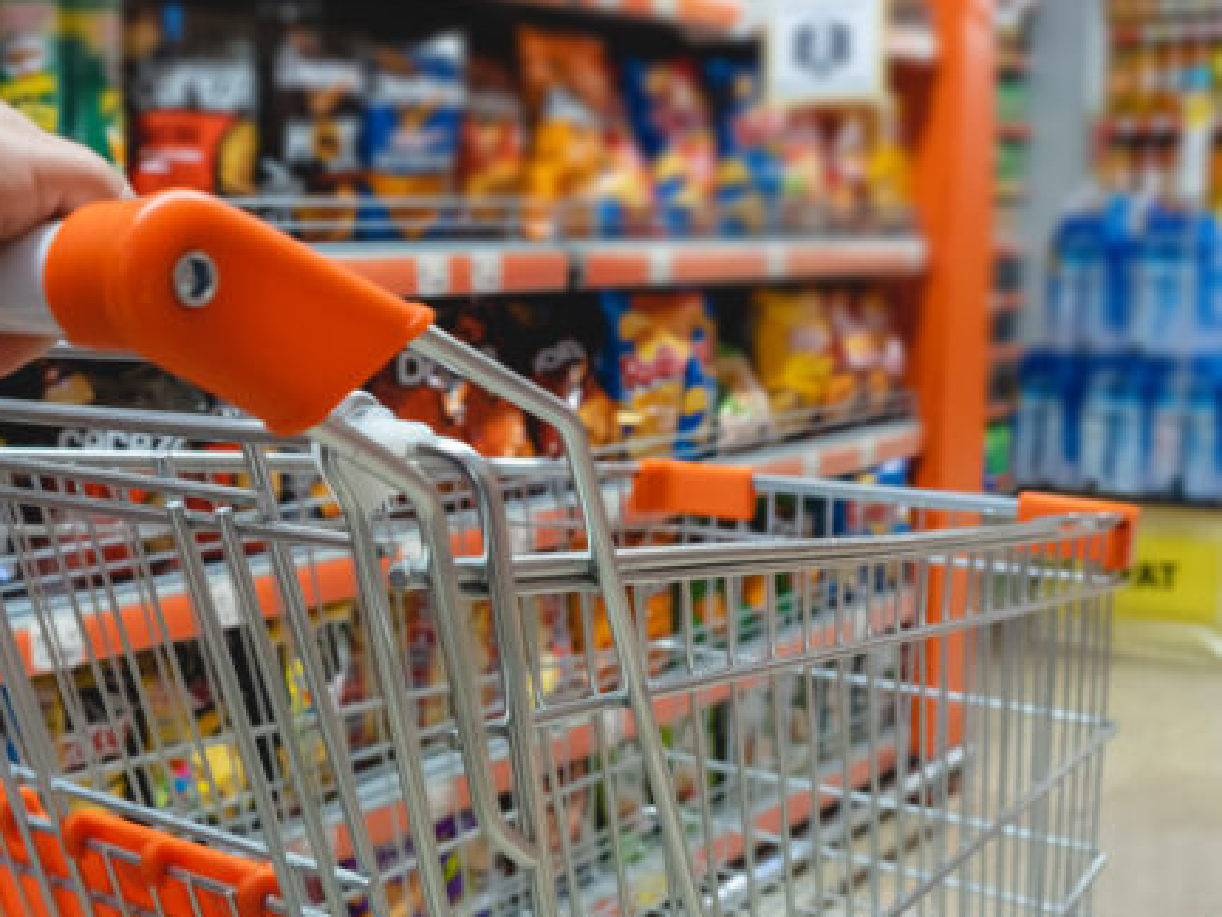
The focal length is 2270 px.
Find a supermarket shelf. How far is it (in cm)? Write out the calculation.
Pixel: (745, 261)
Endpoints: (575, 264), (926, 256)
Span in the image = sqrt((926 - 575)^2 + (264 - 256)^2) = 351 px
True span: about 48.8 cm
Distance = focal length * true span / span in the image = 2270 * 48.8 / 351 = 315.6 cm
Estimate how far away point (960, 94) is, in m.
3.729
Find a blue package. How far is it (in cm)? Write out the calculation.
Pixel: (411, 131)
Endpoints: (388, 236), (431, 38)
Span in the image = sqrt((431 - 388)^2 + (236 - 38)^2) = 203 px
True span: about 26.4 cm
Distance = focal length * true span / span in the image = 2270 * 26.4 / 203 = 295.2 cm
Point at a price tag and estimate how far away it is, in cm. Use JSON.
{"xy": [827, 18], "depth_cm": 333.2}
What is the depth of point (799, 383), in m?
3.413
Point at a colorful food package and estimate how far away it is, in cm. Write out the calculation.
Pixel: (321, 117)
Endpoints: (301, 7), (335, 236)
Span in the image = sqrt((335 - 301)^2 + (236 - 7)^2) = 232 px
True span: about 28.7 cm
Distance = focal length * true span / span in the image = 2270 * 28.7 / 232 = 280.8 cm
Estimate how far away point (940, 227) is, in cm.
374.8
